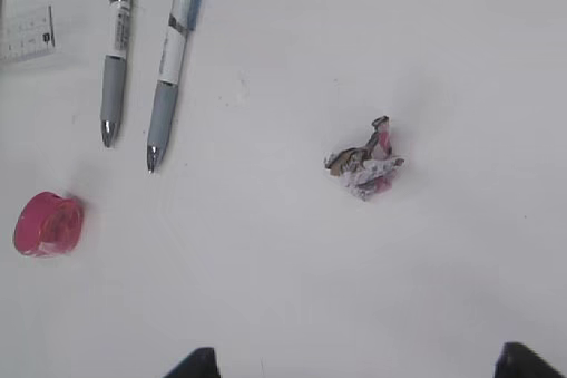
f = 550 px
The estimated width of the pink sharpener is 3.9 centimetres.
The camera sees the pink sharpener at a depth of 33.6 centimetres.
